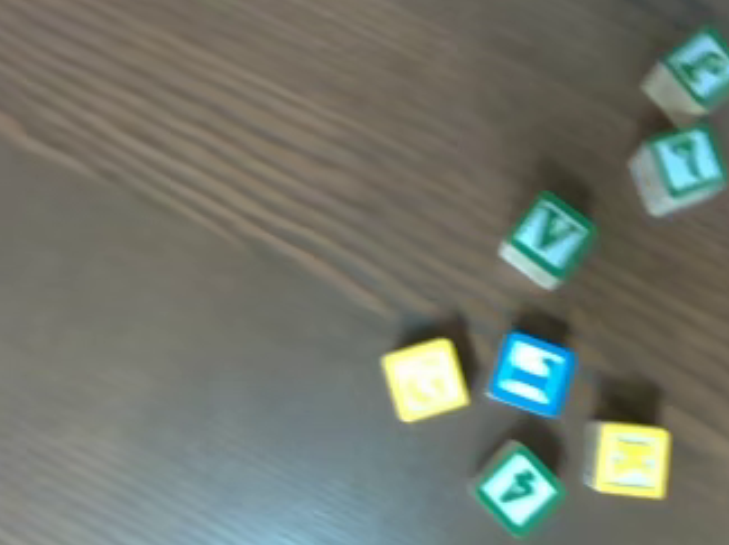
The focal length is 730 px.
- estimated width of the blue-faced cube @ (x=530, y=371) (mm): 32
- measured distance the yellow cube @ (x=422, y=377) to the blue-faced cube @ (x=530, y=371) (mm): 47
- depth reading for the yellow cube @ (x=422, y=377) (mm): 318
